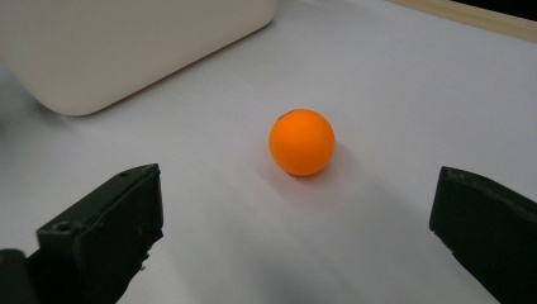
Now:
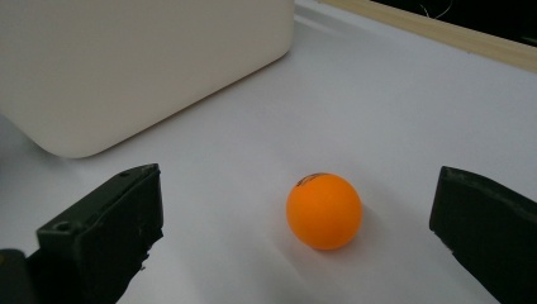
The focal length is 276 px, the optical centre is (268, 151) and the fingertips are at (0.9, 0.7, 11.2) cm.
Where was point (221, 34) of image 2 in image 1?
out of view
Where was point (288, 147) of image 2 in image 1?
[273, 99]
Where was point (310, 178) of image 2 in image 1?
[291, 112]
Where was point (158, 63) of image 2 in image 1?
[151, 24]
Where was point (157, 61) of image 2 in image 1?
[150, 21]
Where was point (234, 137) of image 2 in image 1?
[224, 93]
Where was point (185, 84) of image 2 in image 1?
[177, 46]
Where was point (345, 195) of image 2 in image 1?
[320, 127]
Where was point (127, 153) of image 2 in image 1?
[126, 111]
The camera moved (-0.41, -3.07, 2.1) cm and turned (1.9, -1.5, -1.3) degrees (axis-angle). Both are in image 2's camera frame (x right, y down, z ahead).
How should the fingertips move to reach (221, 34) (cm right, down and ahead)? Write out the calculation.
Same point in image 1: out of view, so can't triangulate
Estimated depth ~ 21.3 cm
Right of the camera = (x - centre x) * depth / focal length = (221 - 268) * 21.3 / 276 = -3.6 cm
Down from the camera = (y - centre y) * depth / focal length = (34 - 151) * 21.3 / 276 = -9.0 cm
From the fingertips = (right, down, depth) - fingertips = (-3.6, -9.0, 21.3) - (0.9, 0.7, 11.2) = (-4.5, -9.7, 10.1) cm
If I closed now, would that point be between the fingertips? no
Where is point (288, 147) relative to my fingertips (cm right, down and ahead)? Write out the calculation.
Same point in image 1: (273, 99)
Lens distortion: small
Corrected for the turn = (273, 99) rotated by (-1.9, 1.5, 1.3) degrees = (281, 109)
Disparity in y = 109 - 147 = -38 px
Pixels from centre = 109 - 151 = -42 px
Depth = (focal length * move down - pixels from centre * move ahead) / disparity = (276 * (-3.07) - (-42) * 2.1) / (-38) = (-847.32 - (-88.2)) / (-38) = -759.12 / (-38) = 20.0 cm
Right of the camera = (x - centre x) * depth / focal length = (288 - 268) * 20.0 / 276 = 1.4 cm
Down from the camera = (y - centre y) * depth / focal length = (147 - 151) * 20.0 / 276 = -0.3 cm
From the fingertips = (right, down, depth) - fingertips = (1.4, -0.3, 20.0) - (0.9, 0.7, 11.2) = (0.5, -1.0, 8.8) cm
If I closed now, would that point be between the fingertips? no
